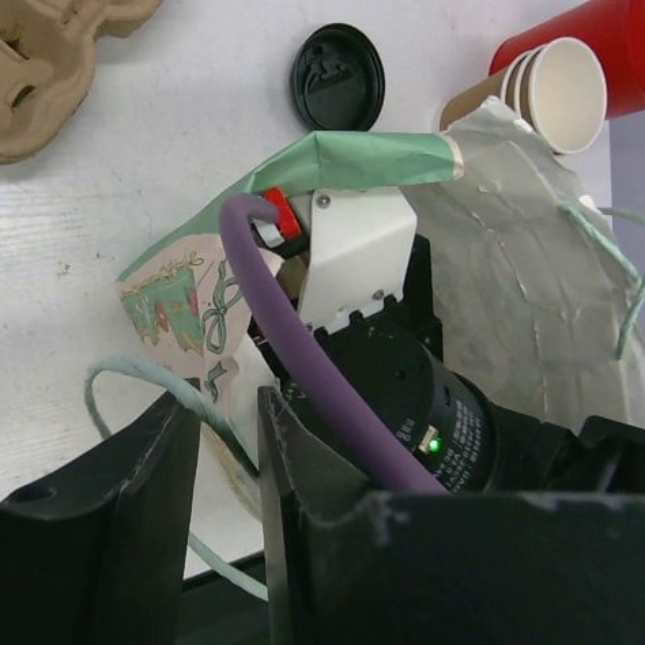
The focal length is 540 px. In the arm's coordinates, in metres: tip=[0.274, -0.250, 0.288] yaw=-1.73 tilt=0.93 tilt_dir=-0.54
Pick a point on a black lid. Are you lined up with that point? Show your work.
Black lid: at (336, 80)
Spot straight below the gripper: (226, 394)
Gap right in the image: about 0.208 m
Gap up in the image: about 0.218 m
Image right, in the arm's axes = (cos(yaw), sin(yaw)) = (cos(-1.73), sin(-1.73)) = (-0.159, -0.987)
Image up, in the arm's axes = (-sin(yaw), cos(yaw)) = (0.987, -0.159)
Move = gap right * image right + gap up * image up = 0.208 * (-0.159, -0.987) + 0.218 * (0.987, -0.159) = (0.182, -0.240) m
Target = tip + move = (0.274, -0.250) + (0.182, -0.240) = (0.456, -0.490) m
Length of the move = sqrt(0.182^2 + (-0.240)^2) = 0.301 m
Lined up (within 0.02 m)? 0.301 >= 0.02, so no
